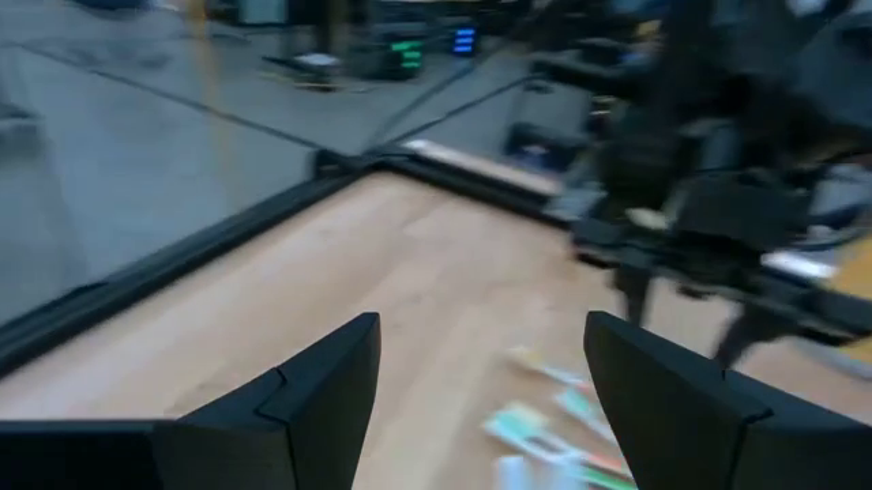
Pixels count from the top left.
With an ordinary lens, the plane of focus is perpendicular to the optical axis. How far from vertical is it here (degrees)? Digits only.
32

